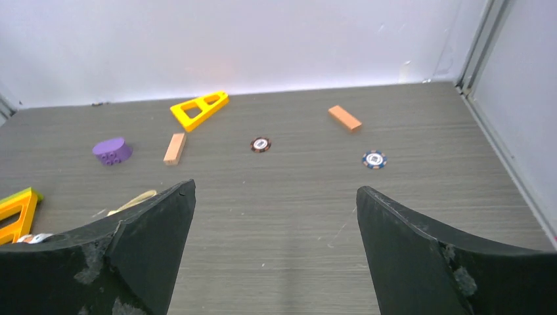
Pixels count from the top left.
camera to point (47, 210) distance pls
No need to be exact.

roughly 50 centimetres

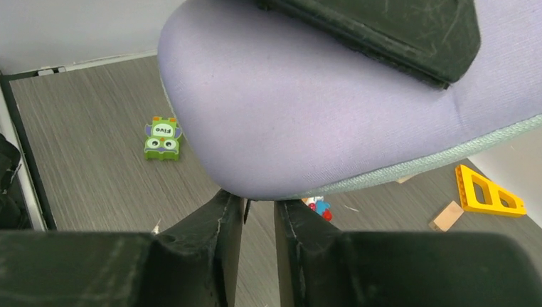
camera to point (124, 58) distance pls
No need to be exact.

roughly 56 centimetres

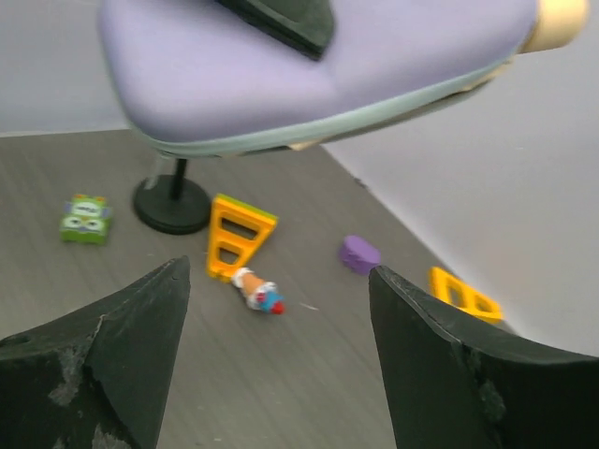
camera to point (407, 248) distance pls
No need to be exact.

roughly 75 centimetres

